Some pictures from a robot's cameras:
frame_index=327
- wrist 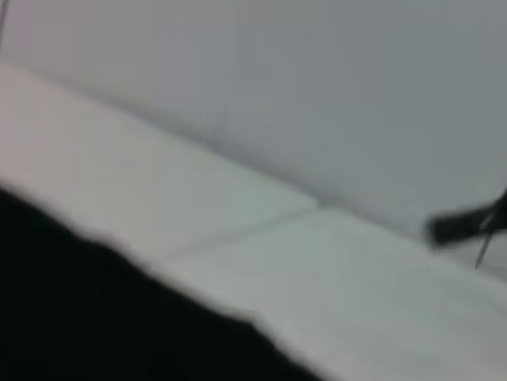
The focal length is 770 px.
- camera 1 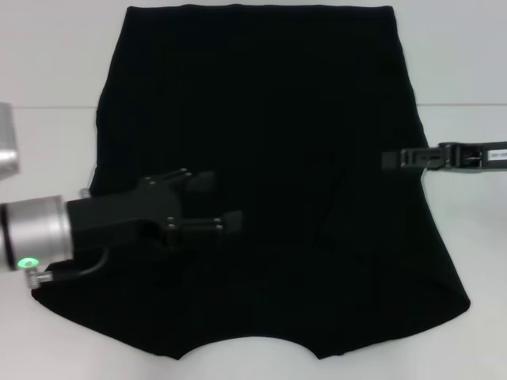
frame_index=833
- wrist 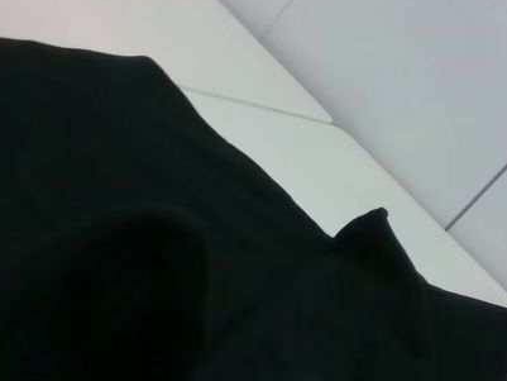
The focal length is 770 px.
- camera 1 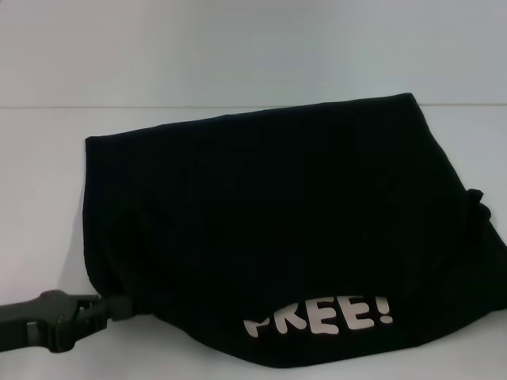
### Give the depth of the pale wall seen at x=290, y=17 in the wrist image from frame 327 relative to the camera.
97.1 cm.

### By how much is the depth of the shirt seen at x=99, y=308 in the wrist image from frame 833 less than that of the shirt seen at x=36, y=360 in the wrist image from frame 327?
12.4 cm.

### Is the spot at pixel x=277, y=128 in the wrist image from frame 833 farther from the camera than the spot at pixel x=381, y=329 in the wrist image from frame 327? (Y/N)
Y.

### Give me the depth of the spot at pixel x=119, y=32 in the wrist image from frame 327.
109.1 cm.

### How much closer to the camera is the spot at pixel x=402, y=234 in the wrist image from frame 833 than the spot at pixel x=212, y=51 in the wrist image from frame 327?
20.7 cm.

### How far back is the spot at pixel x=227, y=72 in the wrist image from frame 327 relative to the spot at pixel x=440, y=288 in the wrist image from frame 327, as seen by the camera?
19.6 cm.

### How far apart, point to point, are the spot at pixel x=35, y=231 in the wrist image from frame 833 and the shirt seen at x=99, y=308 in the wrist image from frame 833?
5.2 cm.

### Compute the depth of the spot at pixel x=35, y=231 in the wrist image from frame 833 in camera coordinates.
38.3 cm.

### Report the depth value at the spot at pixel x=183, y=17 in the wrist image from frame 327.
104.1 cm.

